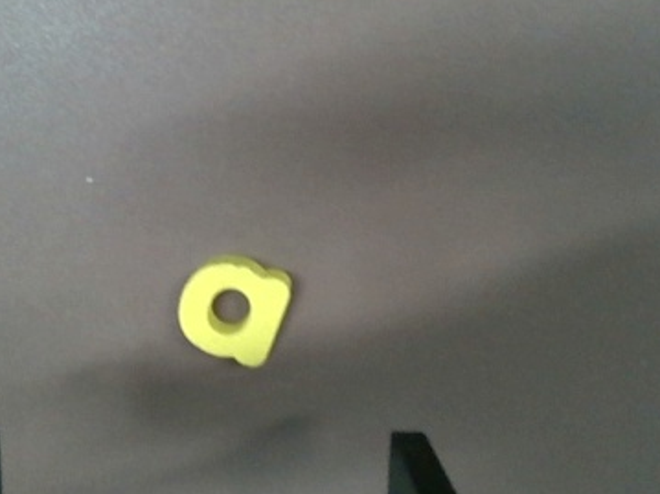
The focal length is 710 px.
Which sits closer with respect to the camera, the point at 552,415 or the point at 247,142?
the point at 247,142

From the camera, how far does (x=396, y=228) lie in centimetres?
17.9

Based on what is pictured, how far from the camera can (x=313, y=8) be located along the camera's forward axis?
16.4 centimetres

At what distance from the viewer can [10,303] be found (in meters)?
0.179

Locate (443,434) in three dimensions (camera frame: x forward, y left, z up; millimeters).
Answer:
(195, -29, -49)

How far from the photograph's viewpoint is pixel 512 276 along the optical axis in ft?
0.603

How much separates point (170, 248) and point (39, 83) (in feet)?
0.171

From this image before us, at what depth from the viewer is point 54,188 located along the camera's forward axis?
0.564ft

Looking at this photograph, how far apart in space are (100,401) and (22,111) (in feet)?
0.259

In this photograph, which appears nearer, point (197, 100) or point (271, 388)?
point (197, 100)

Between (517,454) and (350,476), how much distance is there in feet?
0.145

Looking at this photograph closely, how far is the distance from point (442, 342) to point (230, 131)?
2.98 inches

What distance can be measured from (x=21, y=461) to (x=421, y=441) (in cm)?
11.4

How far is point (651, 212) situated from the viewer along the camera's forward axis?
0.181 metres

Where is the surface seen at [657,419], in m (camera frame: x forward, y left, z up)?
(0.196, -0.083, -0.044)

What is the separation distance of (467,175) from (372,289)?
0.037 meters

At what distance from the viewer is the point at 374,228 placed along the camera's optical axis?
7.03 inches

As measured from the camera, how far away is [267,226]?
17.7 cm

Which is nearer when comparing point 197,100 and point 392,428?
point 197,100

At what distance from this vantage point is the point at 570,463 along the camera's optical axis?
0.651ft

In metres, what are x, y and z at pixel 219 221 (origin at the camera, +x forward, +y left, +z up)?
(0.176, 0.028, 0.007)
